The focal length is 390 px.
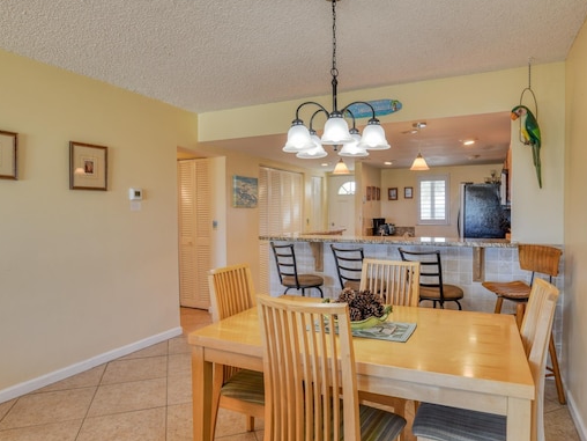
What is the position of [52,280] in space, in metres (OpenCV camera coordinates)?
(-1.81, 0.45, 3.02)

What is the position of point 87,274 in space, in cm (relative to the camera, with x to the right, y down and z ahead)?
(-167, 44, 326)

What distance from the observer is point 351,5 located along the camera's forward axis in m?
2.11

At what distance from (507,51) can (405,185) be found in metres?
5.25

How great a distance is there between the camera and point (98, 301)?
3351 mm

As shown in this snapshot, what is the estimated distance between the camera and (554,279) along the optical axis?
9.44ft

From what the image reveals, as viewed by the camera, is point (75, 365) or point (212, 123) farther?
point (212, 123)

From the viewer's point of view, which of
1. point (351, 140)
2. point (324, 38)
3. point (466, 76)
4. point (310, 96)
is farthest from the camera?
point (310, 96)

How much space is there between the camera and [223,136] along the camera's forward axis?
167 inches

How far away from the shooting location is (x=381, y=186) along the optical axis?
7963 millimetres

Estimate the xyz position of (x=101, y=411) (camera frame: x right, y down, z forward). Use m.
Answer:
(-1.24, 1.23, 2.55)

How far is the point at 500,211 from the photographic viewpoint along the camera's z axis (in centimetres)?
509

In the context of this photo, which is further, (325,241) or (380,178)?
(380,178)

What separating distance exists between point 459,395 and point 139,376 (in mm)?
2583

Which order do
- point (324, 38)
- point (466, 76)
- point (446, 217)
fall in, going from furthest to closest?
point (446, 217), point (466, 76), point (324, 38)

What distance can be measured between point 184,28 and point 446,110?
2.07 m

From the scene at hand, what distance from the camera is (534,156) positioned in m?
2.86

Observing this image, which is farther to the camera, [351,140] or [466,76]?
[466,76]

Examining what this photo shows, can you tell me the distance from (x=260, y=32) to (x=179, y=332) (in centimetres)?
300

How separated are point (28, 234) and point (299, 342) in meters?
2.43

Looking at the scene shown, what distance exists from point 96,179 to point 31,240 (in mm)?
688

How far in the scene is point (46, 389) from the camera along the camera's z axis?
288cm

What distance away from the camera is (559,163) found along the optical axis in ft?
9.44
